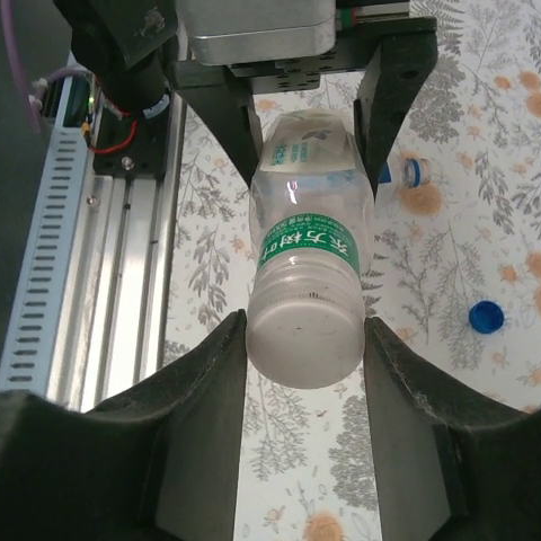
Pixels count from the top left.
The gripper backs away from the blue cap at 485,315 by moving to the left.
the depth move for the blue cap at 485,315 to reach the white cap at 304,329, relative to the camera, is closer
Horizontal move in the image needed to bring the wider bottle to the blue cap at 485,315: right.
